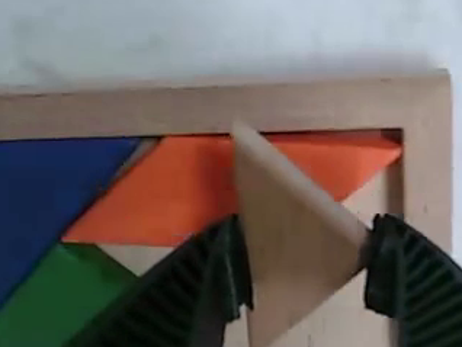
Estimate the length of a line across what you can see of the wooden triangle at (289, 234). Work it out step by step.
Actual span ≈ 2.3 cm
Endpoints: (246, 238), (366, 228)
Span in the image = √((366 − 246)² + (238 − 228)²) = 120 px
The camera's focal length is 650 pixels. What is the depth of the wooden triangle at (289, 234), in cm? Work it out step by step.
Depth = focal length × actual span ÷ span in the image = 650 × 2.3 ÷ 120 = 12.5 cm
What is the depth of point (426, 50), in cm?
12.8
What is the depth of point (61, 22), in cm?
13.2
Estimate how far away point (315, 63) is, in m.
0.131
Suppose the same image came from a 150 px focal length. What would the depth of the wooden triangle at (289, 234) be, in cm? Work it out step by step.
Depth = focal length × actual span ÷ span in the image = 150 × 2.3 ÷ 120 = 2.9 cm
